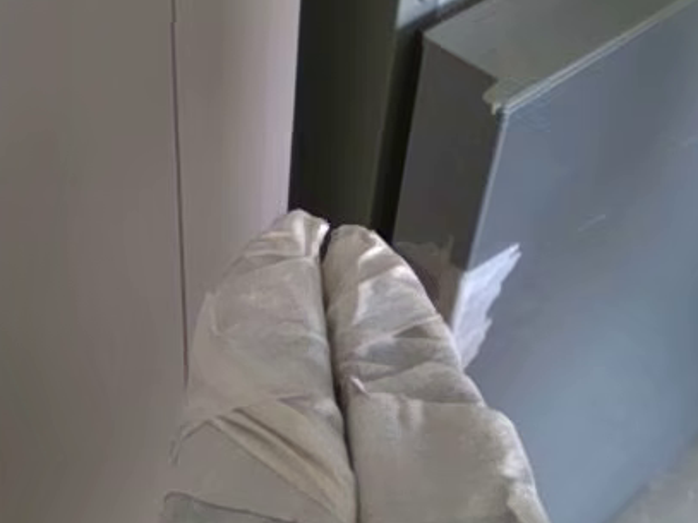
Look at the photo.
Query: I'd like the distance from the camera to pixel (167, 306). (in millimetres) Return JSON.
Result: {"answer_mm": 507}
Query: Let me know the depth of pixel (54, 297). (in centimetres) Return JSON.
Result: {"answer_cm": 44.0}
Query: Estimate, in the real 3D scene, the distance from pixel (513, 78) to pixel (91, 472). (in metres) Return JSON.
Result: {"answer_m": 0.271}
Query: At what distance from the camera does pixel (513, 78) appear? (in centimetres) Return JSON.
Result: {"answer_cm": 46.9}
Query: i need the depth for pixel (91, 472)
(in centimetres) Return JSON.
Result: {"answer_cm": 53.6}
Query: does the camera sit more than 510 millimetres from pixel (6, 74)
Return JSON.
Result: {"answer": false}
